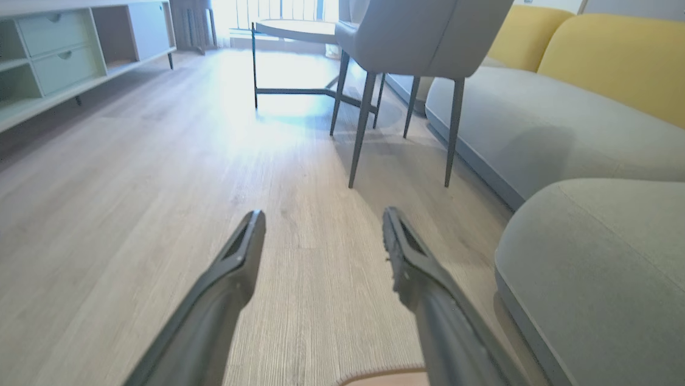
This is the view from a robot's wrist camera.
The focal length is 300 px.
Check the photo: how much farther is the small table seen at (291, 31) than point (169, 190)? In centimetres, please. Answer: roughly 31.2 cm
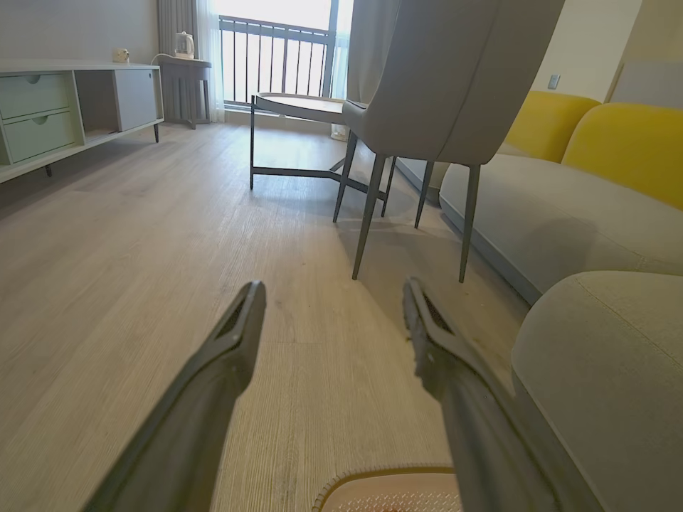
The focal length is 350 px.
Check the photo: how much farther is the low pale-green media cabinet seen at (17, 114) than point (129, 277)? In centimetres, please. Answer: roughly 16.7 cm
